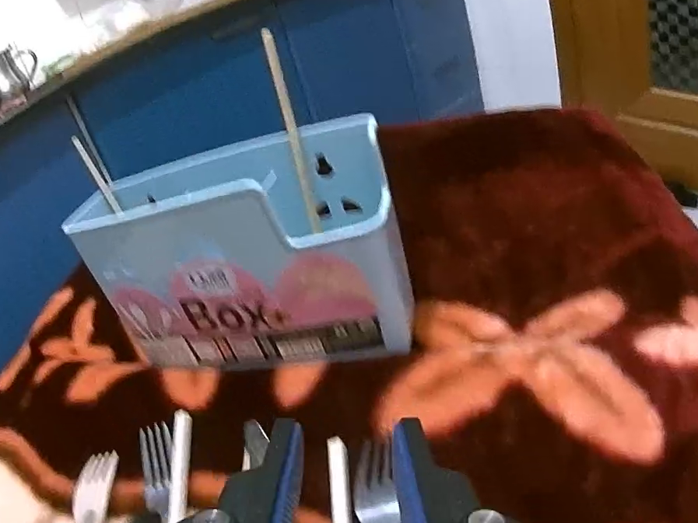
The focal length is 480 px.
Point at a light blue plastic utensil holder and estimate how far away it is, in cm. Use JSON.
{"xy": [215, 268], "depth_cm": 24.0}
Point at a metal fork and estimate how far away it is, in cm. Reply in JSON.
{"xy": [374, 475], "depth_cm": 20.2}
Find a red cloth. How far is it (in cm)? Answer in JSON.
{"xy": [586, 367], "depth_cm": 21.3}
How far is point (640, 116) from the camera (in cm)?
115.3
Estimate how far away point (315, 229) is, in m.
0.286
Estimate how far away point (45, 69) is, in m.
0.903
